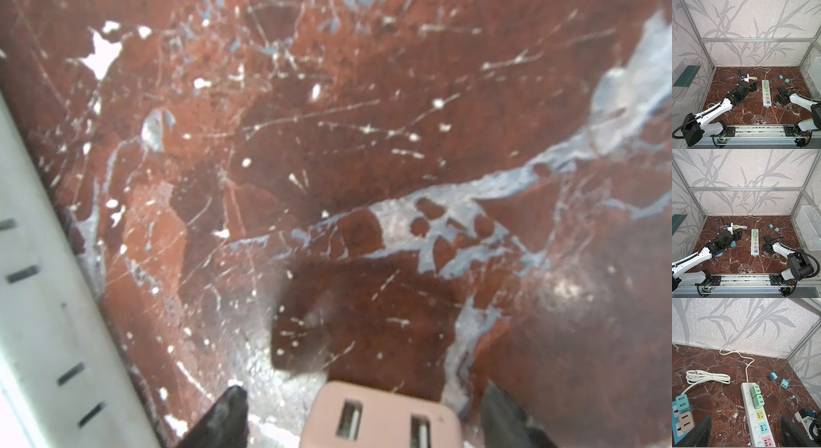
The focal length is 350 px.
1. How far should the hand move laterally to line up with the pink two-port plug at (379, 444)? Give it in mm. Roughly is fine.
To line the gripper up with the pink two-port plug at (379, 444), it needs to move 5 millimeters to the right.
2. What distance is the pink two-port plug at (379, 444) from the camera at? Give it in mm. Roughly is fine.
The pink two-port plug at (379, 444) sits 82 millimeters from the camera.
